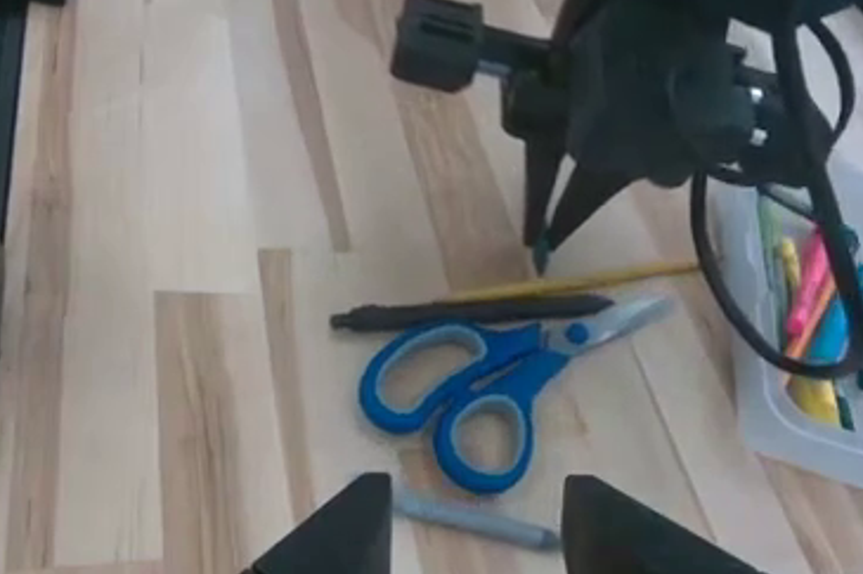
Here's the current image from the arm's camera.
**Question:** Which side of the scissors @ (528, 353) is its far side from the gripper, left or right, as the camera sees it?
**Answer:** Right.

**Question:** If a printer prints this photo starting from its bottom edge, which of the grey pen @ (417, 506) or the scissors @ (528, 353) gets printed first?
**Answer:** The grey pen.

